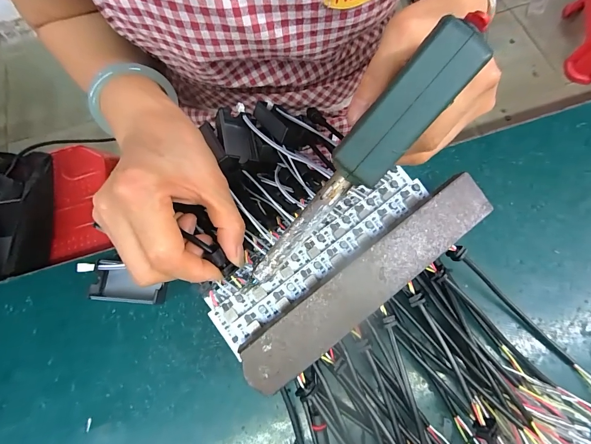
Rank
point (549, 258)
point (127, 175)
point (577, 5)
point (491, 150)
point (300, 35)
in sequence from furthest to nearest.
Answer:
point (577, 5) → point (491, 150) → point (549, 258) → point (300, 35) → point (127, 175)

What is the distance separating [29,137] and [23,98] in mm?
186

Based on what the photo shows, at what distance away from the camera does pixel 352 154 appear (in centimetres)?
15.3

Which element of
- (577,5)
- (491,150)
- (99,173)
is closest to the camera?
(491,150)

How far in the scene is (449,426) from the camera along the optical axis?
214 millimetres

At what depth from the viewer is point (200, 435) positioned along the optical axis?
21.7 cm

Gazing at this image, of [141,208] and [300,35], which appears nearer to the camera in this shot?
[141,208]

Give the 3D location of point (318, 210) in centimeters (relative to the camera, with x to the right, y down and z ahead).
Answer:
(1.3, -0.6, 17.0)

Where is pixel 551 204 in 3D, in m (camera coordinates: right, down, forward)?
(0.218, -0.015, 0.266)

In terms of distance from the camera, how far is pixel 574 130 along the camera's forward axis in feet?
0.950

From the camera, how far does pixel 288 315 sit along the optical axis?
194 mm

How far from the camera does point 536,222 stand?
262 millimetres

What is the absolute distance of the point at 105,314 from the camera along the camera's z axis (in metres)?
0.240

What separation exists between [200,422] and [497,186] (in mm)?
303

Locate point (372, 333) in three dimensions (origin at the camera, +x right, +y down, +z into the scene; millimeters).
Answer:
(55, 79, 221)

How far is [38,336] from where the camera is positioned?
0.236 metres

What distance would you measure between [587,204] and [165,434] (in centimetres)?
38.2

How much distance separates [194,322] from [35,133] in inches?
52.67

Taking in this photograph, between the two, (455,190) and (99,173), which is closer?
(455,190)

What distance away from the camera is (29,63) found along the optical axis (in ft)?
4.104

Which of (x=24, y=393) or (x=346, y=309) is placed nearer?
(x=346, y=309)

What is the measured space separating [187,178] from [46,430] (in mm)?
205

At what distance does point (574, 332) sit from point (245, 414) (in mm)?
254
